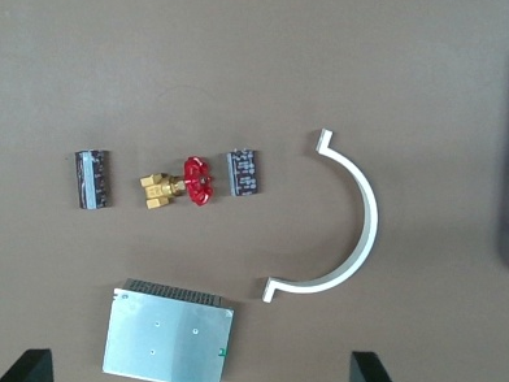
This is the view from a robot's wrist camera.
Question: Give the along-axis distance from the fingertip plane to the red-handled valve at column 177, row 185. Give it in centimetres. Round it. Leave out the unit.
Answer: 37

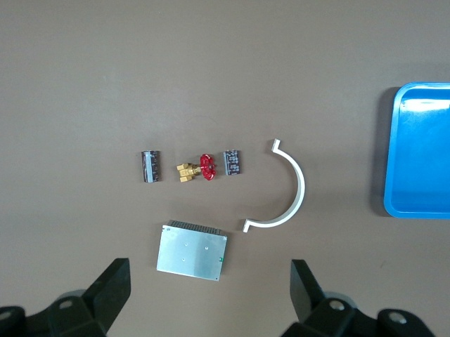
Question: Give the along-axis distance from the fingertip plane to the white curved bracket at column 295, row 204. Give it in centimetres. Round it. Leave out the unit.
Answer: 38

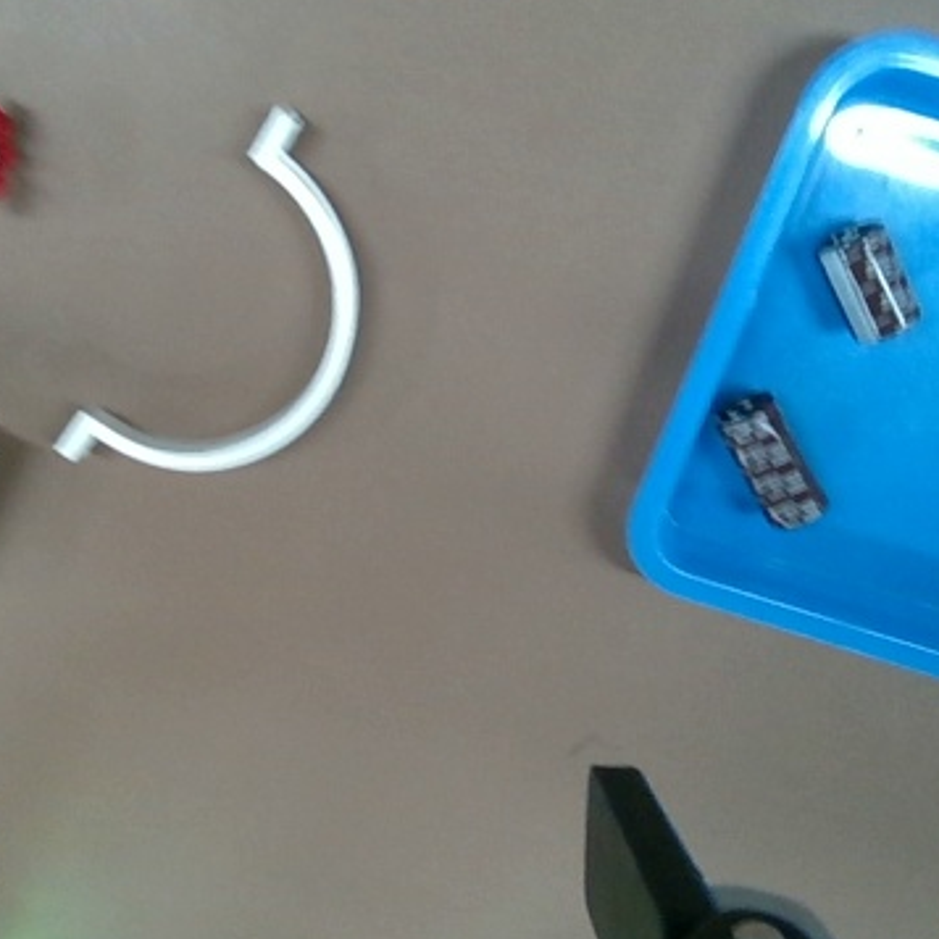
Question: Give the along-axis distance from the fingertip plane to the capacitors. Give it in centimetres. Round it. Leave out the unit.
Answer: 30

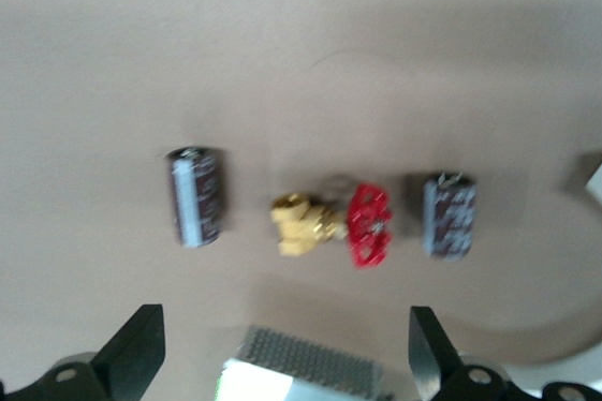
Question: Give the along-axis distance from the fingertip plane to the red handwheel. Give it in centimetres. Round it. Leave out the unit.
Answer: 8

